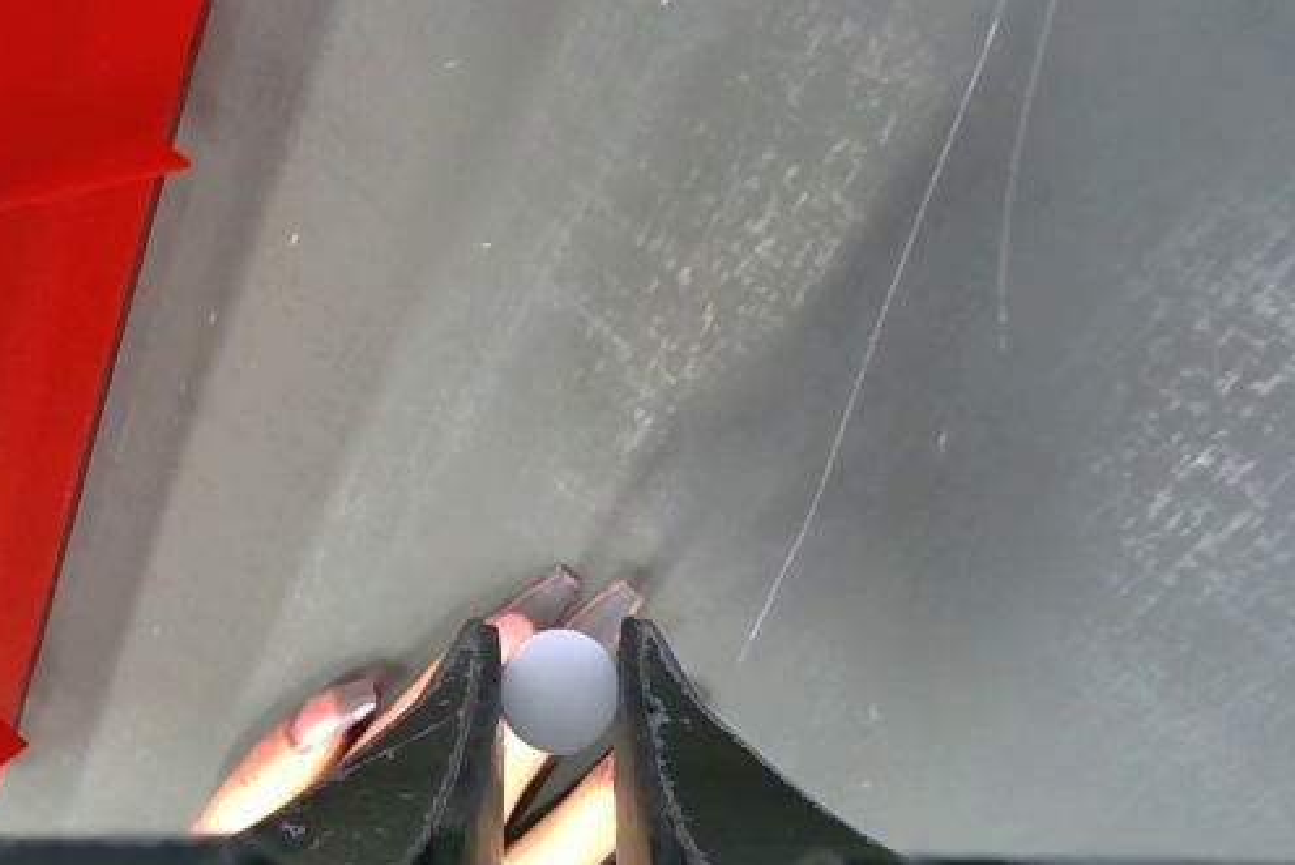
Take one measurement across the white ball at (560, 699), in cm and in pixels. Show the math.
True size ≈ 1.6 cm
Endpoints: (560, 631), (560, 753)
Apparent size = 753 - 631 = 122 px
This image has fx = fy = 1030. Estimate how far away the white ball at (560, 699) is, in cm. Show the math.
Depth = focal length · true size / apparent size = 1030 · 1.6 / 122 = 13.5 cm
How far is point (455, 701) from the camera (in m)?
0.109
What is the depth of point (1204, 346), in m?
0.139
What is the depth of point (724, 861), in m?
0.069
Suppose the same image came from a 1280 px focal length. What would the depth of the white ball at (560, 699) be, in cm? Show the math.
Depth = focal length · true size / apparent size = 1280 · 1.6 / 122 = 16.8 cm
